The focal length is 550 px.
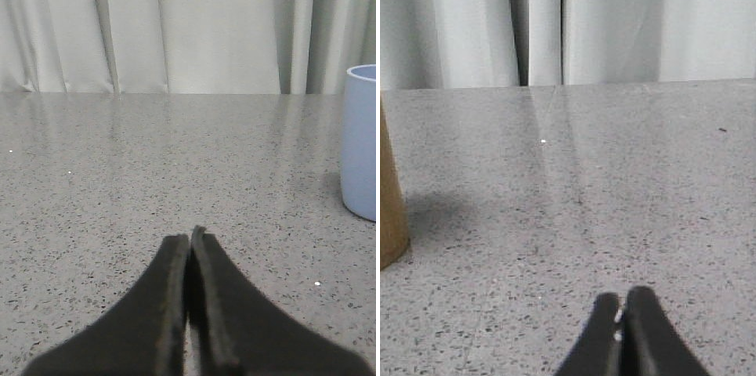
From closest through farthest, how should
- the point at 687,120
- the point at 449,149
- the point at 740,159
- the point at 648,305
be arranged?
1. the point at 648,305
2. the point at 740,159
3. the point at 449,149
4. the point at 687,120

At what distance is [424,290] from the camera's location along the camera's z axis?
29.4 cm

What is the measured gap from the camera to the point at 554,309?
27.2 centimetres

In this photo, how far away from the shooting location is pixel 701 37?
66.6 centimetres

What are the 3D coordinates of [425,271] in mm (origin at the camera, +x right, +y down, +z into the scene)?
(-76, 45, 311)

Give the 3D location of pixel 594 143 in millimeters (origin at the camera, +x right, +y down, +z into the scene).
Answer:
(24, -38, 482)

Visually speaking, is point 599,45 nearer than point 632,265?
No

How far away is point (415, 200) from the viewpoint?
1.306 ft

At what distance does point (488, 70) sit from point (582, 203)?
34.9 cm

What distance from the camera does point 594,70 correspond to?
0.67 metres

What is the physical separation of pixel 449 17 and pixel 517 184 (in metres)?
0.34

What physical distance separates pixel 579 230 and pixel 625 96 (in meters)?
0.30

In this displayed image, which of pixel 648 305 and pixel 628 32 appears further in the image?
pixel 628 32

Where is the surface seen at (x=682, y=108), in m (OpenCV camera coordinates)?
(0.116, -0.081, 0.557)

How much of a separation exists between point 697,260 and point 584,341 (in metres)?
0.22

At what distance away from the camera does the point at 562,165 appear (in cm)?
44.0

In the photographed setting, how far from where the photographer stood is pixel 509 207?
1.235 feet

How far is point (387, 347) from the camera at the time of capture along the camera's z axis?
0.26 meters

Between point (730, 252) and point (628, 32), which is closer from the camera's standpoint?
point (730, 252)

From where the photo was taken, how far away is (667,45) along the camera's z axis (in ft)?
2.25

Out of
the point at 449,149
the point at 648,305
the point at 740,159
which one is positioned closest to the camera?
the point at 648,305

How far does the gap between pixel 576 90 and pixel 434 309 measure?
411mm

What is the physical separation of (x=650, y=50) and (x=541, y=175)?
336 mm
